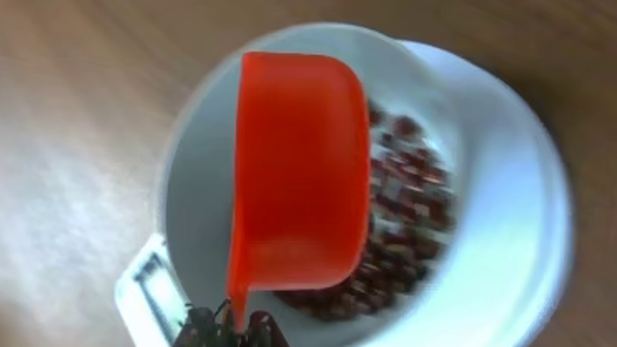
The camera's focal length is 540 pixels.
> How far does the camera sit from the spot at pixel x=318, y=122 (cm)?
~11.8 centimeters
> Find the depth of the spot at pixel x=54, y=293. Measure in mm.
~360 millimeters
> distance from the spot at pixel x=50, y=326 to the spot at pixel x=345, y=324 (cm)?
~24.4 centimeters
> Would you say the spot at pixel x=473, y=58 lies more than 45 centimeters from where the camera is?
no
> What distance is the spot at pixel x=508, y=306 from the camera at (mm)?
~199 millimeters
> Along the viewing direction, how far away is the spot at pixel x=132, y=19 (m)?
~0.391 meters
